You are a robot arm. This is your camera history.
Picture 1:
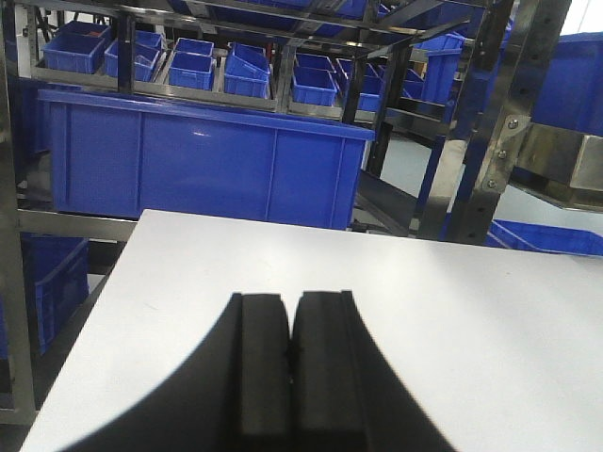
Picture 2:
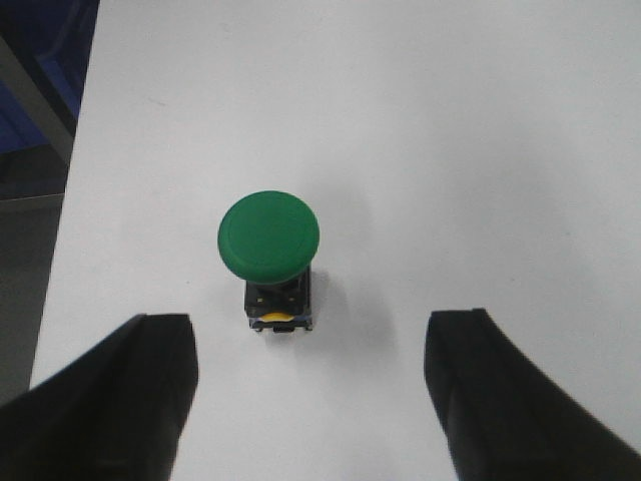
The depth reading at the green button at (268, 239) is 18.4 centimetres.
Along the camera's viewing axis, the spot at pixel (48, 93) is 70.2 centimetres out.
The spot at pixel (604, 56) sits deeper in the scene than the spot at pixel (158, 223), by 4.5 centimetres.
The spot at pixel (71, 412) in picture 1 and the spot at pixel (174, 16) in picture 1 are 93.6 centimetres apart.
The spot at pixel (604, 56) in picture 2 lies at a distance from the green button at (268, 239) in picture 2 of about 27.1 centimetres.
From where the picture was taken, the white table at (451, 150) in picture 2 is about 28.7 centimetres away.
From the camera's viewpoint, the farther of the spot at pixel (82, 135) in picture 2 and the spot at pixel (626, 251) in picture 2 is the spot at pixel (82, 135) in picture 2.
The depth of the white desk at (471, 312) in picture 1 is 50.8 centimetres.
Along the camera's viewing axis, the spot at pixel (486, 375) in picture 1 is 41.3 centimetres out.
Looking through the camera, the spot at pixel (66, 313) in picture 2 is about 25.4 centimetres away.
